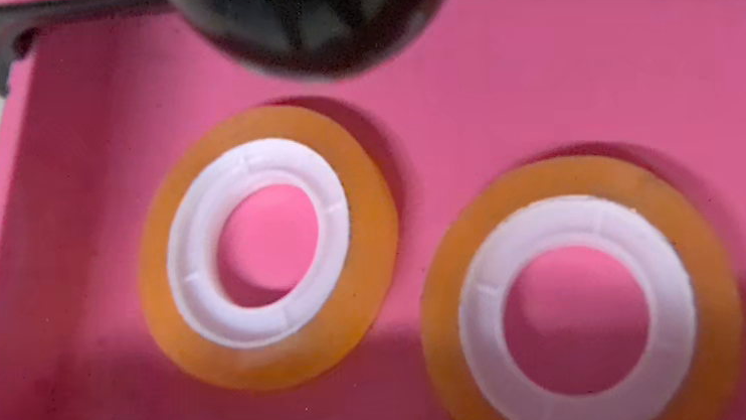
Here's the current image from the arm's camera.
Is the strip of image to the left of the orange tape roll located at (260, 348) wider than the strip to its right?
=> no
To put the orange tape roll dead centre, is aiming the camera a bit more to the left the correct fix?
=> yes
